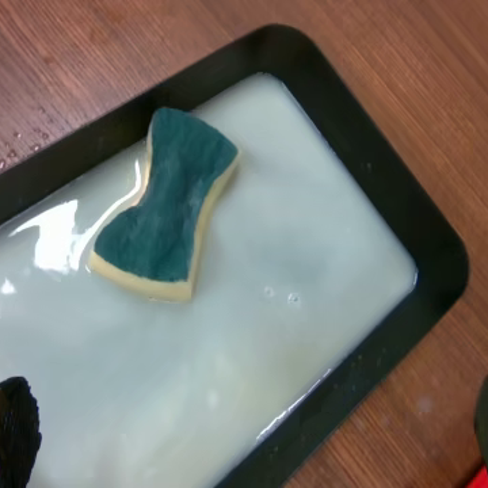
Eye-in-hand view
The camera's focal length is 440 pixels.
Is the TCP nearer the tray seen at [275, 52] or the sponge seen at [149, 241]? sponge
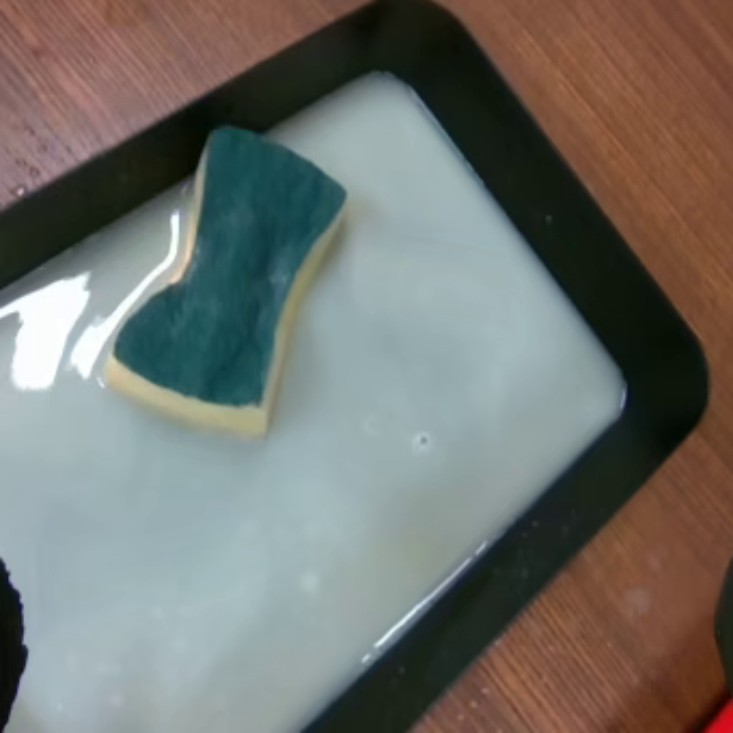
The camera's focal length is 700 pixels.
Is the TCP nearer the tray seen at [399, 39] or the sponge seen at [199, 352]? sponge
